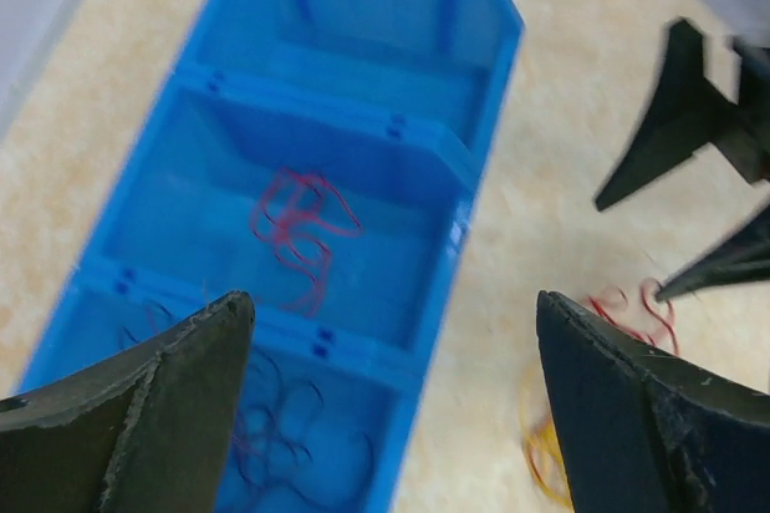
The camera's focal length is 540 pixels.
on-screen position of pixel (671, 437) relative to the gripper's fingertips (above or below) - below
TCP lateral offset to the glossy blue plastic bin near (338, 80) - left 5.2 cm
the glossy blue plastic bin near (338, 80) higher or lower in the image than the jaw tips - higher
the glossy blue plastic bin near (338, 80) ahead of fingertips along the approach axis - 35.8 cm
